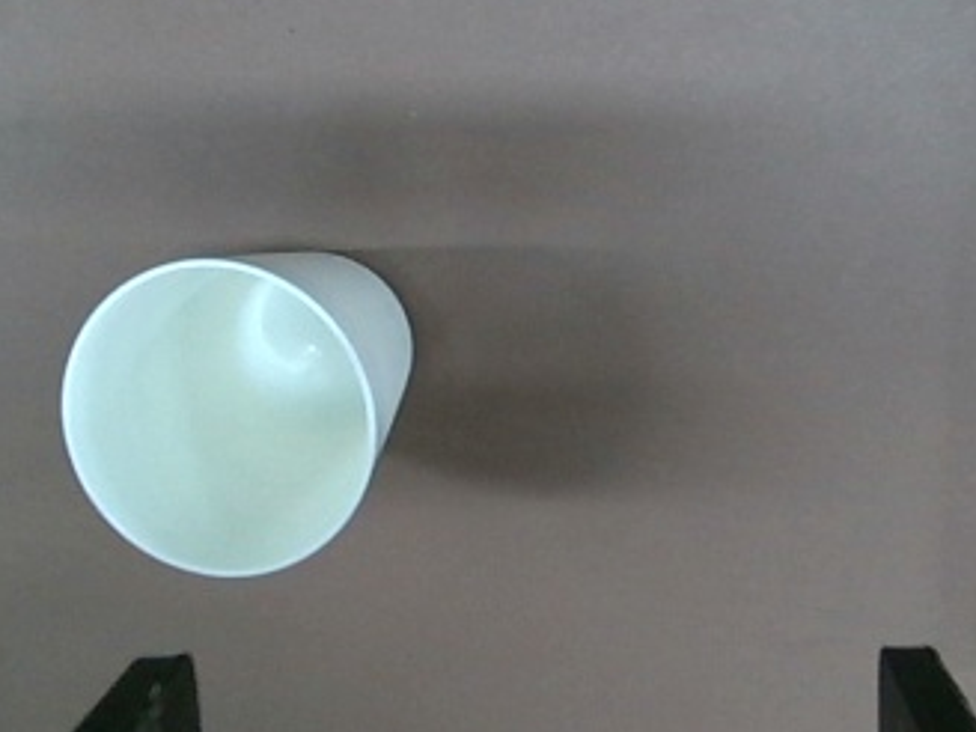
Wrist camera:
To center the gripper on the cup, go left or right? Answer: Left.
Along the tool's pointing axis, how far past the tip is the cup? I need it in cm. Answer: Roughly 16.8 cm.
